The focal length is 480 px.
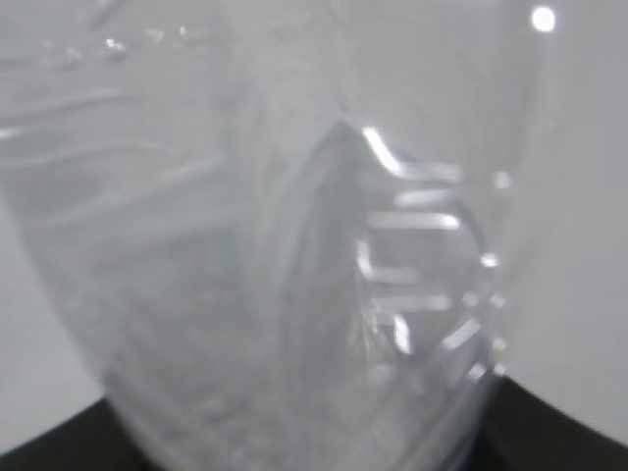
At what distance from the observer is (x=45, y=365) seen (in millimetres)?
312

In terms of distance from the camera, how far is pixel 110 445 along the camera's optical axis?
0.064 meters

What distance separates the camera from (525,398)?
3.01 inches

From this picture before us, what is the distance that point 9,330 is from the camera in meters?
0.285

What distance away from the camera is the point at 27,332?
29.9cm

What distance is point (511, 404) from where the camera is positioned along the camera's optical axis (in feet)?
0.242

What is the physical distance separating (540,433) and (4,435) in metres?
0.312

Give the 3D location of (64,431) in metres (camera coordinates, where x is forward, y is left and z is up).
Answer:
(0.067, 0.035, -0.030)

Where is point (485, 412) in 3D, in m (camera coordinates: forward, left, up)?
(0.072, -0.025, -0.029)

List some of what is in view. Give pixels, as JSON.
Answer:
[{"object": "bottle", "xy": [295, 246]}]

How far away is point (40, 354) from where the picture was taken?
309 millimetres

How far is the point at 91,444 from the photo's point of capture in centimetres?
6.5
